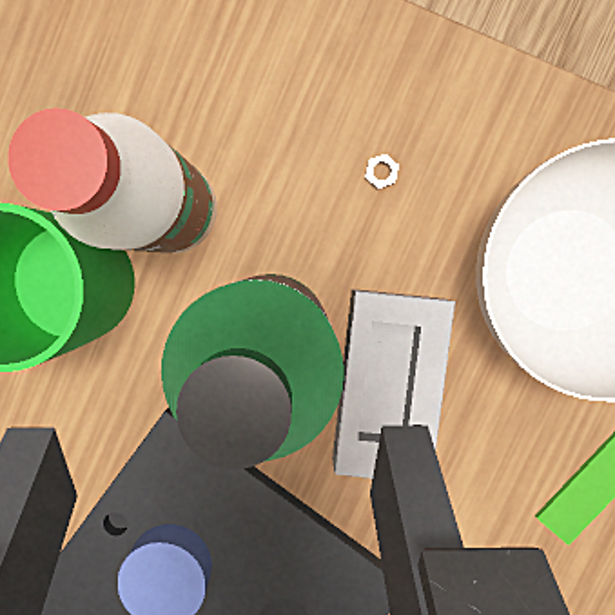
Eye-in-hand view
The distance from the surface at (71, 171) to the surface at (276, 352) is 8.2 centimetres.
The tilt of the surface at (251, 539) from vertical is 90°.
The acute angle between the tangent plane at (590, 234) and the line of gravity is 90°.
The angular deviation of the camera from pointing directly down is 5°.
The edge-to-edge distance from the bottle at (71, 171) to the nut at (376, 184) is 8.3 centimetres.
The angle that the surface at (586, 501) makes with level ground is 0°.
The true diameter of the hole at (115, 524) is 1.4 centimetres.
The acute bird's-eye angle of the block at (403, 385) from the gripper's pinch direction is 84°.
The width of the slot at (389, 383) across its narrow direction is 2.6 centimetres.
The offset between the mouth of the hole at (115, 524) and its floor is 0.9 centimetres.
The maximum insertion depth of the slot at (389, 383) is 1.6 centimetres.
